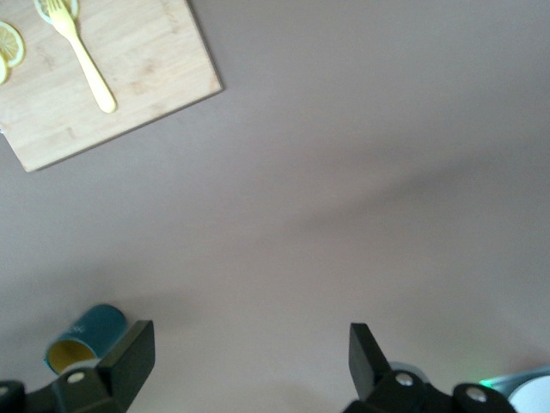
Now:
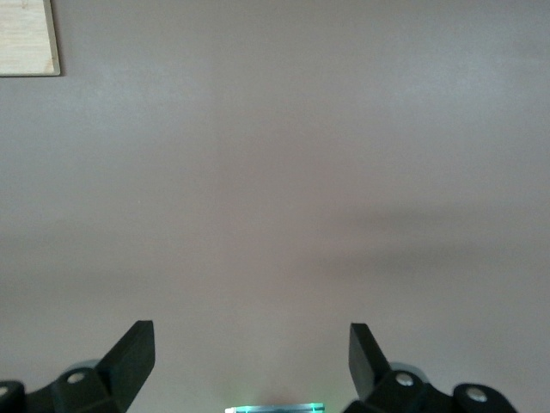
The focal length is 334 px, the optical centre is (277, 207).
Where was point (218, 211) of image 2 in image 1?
[424, 177]
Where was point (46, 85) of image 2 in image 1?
[211, 106]
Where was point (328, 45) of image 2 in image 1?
out of view
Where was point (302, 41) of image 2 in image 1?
out of view
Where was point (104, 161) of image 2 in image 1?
[288, 164]
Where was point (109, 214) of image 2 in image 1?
[307, 219]
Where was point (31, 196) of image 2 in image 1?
[225, 226]
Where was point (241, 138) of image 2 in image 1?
[432, 85]
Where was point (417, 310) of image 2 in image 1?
out of view
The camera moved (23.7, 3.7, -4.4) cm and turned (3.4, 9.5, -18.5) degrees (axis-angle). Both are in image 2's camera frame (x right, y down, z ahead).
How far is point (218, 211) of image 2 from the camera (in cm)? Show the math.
In image 1: (424, 177)
Lens distortion: small
Corrected for the turn = (424, 177) rotated by (-3.4, -9.5, 18.5) degrees = (361, 235)
Shift in x = 361 - 218 = 143 px
Pixels from centre = 361 - 277 = 84 px
Depth = (focal length · move right - pixels from centre · move ahead) / shift = (334 · 23.7 - 84 · (-4.4)) / 143 = (7915.8 - (-369.6)) / 143 = 8285.4 / 143 = 57.9 cm
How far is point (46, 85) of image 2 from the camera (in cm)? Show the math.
In image 1: (211, 106)
Lens distortion: small
Corrected for the turn = (211, 106) rotated by (-3.4, -9.5, 18.5) degrees = (188, 99)
Shift in x = 188 - 46 = 142 px
Pixels from centre = 188 - 277 = -89 px
Depth = (focal length · move right - pixels from centre · move ahead) / shift = (334 · 23.7 - (-89) · (-4.4)) / 142 = (7915.8 - 391.6) / 142 = 7524.2 / 142 = 53.0 cm
